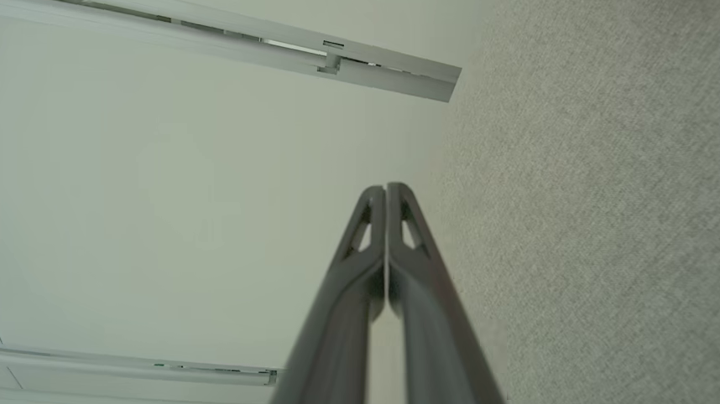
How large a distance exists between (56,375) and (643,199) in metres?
1.68

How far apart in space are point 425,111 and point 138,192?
62.0 cm

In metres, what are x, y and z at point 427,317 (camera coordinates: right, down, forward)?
(0.011, 0.019, 0.070)

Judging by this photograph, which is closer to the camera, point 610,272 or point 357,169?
point 610,272

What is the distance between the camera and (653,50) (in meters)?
0.17

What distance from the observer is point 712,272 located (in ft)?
0.45

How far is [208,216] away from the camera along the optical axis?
36.78 inches

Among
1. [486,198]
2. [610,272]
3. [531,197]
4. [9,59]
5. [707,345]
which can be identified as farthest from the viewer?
[9,59]

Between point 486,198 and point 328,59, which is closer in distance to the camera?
point 486,198

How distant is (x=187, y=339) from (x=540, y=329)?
1228 mm

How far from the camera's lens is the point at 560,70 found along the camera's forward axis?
8.92 inches

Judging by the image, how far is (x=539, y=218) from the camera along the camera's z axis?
0.754 ft

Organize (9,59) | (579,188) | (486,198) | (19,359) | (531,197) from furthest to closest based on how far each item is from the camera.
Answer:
1. (19,359)
2. (9,59)
3. (486,198)
4. (531,197)
5. (579,188)

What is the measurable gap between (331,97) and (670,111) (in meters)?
0.64

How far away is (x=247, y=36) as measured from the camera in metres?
0.68

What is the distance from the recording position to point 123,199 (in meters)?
0.90

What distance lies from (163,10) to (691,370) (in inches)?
29.81

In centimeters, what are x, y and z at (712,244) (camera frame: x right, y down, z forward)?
(12.1, 1.5, 13.8)

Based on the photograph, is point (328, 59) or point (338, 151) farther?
point (338, 151)

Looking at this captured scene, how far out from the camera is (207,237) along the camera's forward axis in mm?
976

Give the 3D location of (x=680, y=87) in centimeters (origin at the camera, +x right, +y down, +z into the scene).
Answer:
(12.6, -4.4, 15.3)

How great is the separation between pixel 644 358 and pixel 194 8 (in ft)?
2.34

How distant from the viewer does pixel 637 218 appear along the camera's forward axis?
0.550 ft
